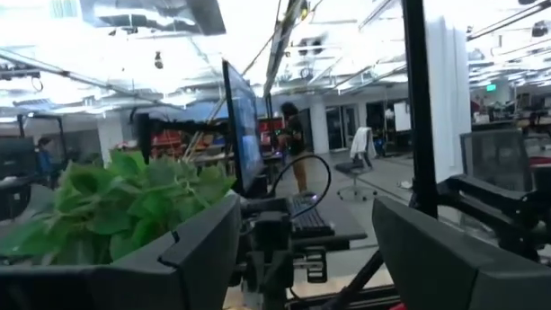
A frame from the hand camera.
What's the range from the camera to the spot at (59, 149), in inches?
179.9 in
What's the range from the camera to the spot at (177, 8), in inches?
151.3 in
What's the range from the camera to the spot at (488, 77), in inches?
185.8 in
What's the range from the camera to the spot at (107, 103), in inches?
190.7 in
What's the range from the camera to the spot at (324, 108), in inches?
206.8 in
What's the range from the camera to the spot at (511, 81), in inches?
185.8 in
